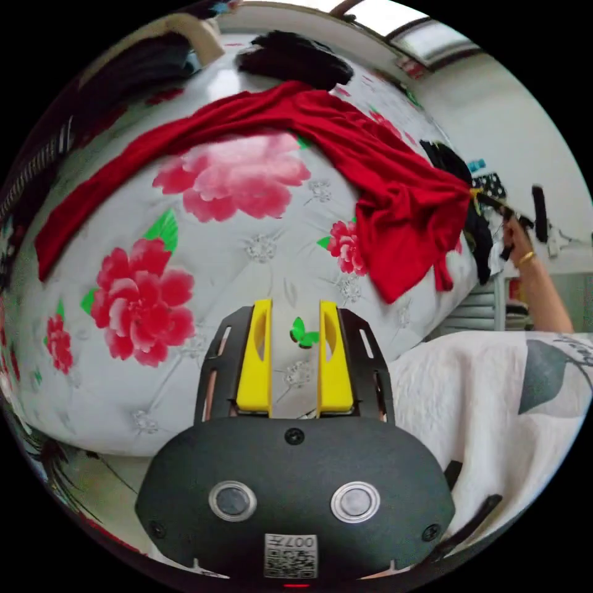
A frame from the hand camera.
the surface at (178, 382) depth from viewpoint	7 inches
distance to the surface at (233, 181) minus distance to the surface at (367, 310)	-3 inches
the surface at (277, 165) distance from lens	9 inches
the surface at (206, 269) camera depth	8 inches
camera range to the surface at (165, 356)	7 inches
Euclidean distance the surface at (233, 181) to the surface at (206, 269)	6 inches
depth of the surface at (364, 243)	11 inches
